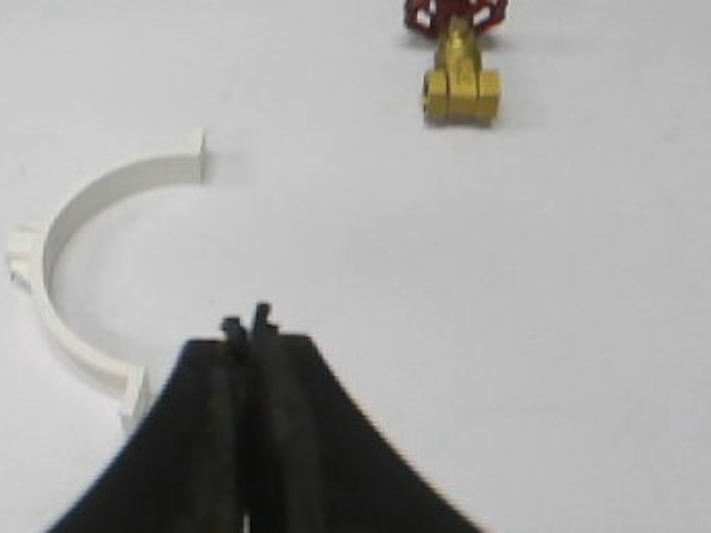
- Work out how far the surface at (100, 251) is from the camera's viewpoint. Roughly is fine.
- Approx. 438 millimetres.
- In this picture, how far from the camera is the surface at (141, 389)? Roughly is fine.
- Approx. 382 millimetres.
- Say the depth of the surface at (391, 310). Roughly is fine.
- Approx. 430 millimetres.
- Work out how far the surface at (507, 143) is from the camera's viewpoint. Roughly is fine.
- Approx. 490 millimetres.
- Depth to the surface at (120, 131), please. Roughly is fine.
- Approx. 481 millimetres.
